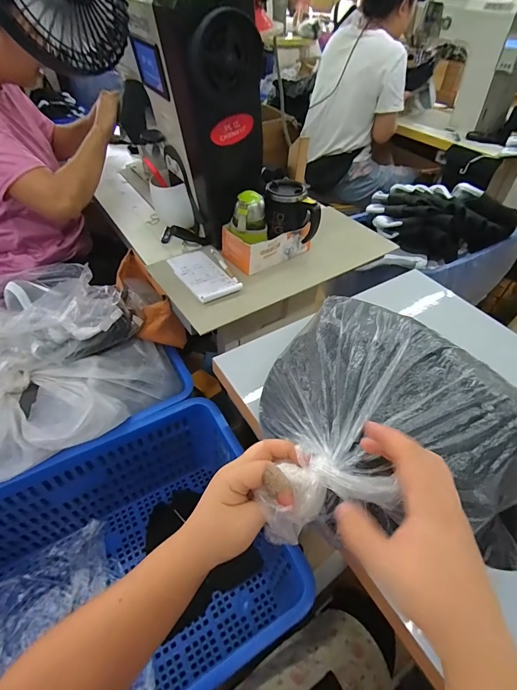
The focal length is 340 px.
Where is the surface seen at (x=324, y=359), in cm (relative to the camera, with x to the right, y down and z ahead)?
(7.8, 1.8, 40.9)

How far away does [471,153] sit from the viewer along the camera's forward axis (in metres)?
1.393

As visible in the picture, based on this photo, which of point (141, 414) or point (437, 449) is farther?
point (141, 414)

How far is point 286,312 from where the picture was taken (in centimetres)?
93.7

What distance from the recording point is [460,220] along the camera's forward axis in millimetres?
1114

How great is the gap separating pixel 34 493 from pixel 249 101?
2.605 feet

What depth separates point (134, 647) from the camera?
0.967 ft

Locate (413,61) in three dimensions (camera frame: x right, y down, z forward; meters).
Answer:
(0.704, -1.287, 1.557)

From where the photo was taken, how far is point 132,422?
0.673m

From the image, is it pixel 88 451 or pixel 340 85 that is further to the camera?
pixel 340 85

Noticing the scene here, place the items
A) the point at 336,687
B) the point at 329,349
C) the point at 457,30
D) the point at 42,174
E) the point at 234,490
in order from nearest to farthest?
the point at 234,490 → the point at 329,349 → the point at 336,687 → the point at 42,174 → the point at 457,30

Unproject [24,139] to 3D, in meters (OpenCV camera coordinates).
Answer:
(-0.561, -0.493, 0.822)

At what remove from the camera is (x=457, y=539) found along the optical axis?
22.2 centimetres

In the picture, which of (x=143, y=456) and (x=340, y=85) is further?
(x=340, y=85)

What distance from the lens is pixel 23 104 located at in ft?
3.018

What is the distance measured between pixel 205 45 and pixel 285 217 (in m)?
0.317

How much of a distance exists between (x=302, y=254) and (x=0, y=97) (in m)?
0.807

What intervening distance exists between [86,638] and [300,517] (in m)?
0.205

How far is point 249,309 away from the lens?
0.663 metres

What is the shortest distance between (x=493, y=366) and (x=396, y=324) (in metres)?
0.340

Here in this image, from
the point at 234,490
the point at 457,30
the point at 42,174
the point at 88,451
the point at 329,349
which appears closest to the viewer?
the point at 234,490

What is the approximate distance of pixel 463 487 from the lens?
0.304 metres

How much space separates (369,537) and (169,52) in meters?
0.699
